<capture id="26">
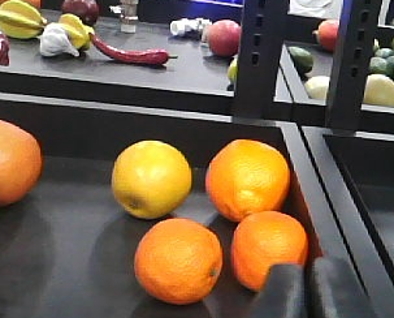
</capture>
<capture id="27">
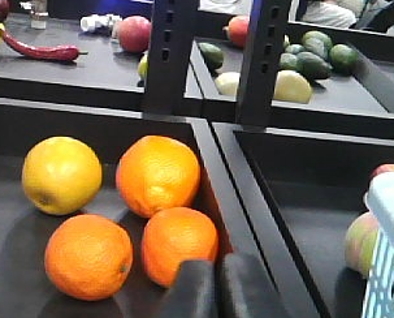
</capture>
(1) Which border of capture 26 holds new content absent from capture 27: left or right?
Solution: Left.
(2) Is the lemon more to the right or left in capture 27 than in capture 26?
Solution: Left.
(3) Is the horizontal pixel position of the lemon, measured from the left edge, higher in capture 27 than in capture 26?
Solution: No.
